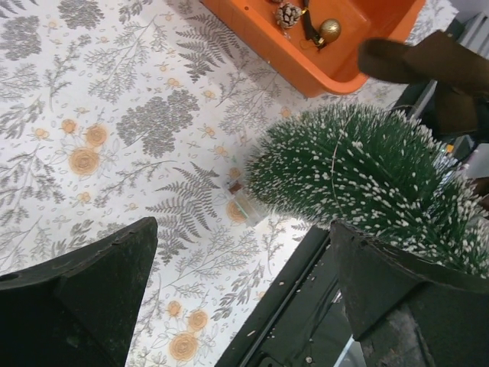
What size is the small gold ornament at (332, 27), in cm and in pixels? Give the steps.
Real size ≈ 3.4 cm
Edge pixels: (323, 37), (338, 22)
Size in the image = sqrt((338 - 323)^2 + (37 - 22)^2) = 21 px
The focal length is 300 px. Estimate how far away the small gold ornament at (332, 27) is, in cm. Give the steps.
Depth = focal length * real size / size in the image = 300 * 3.4 / 21 = 48.6 cm
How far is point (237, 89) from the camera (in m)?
0.494
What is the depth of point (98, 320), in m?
0.091
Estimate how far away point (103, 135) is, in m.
0.436
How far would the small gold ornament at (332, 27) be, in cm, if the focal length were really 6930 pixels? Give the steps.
Depth = focal length * real size / size in the image = 6930 * 3.4 / 21 = 1122.0 cm
